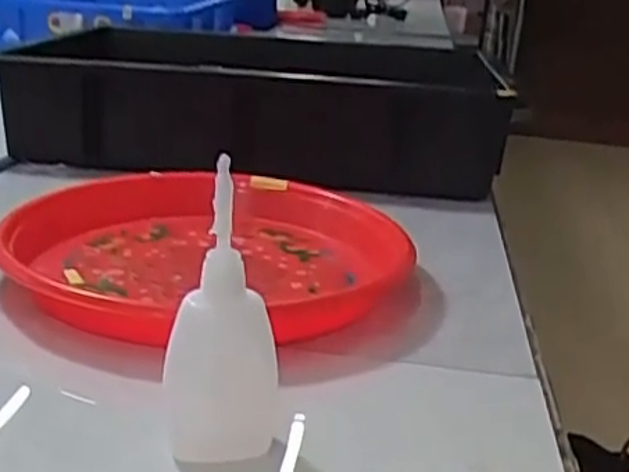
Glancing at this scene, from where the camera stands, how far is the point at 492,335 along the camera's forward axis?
456 millimetres

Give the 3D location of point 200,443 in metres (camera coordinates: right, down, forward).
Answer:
(-0.043, 0.079, 0.320)

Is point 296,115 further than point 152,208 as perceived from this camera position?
Yes

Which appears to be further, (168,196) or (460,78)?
(460,78)

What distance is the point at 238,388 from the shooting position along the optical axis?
320 mm

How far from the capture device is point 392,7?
7.672 feet

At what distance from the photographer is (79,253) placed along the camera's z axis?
0.51 meters

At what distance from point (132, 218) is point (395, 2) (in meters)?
1.92

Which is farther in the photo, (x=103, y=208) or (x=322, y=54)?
(x=322, y=54)

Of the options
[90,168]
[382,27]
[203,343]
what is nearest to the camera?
[203,343]

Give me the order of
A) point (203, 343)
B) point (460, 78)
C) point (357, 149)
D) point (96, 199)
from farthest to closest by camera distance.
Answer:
1. point (460, 78)
2. point (357, 149)
3. point (96, 199)
4. point (203, 343)

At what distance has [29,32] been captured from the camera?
0.95 m

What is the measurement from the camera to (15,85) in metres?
0.66

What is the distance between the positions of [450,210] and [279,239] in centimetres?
16.8

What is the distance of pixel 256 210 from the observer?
1.957 feet

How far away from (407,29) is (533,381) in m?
1.93

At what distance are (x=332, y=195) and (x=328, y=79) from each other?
0.398 feet

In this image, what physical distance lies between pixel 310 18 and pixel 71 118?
1.43m

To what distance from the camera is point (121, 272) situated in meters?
0.49

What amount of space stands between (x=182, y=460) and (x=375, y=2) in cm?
212.5

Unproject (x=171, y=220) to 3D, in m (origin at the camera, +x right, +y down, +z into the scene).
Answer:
(-0.098, -0.011, 0.578)

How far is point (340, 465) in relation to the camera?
326 millimetres

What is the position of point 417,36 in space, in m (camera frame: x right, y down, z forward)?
(0.262, -0.509, 2.174)
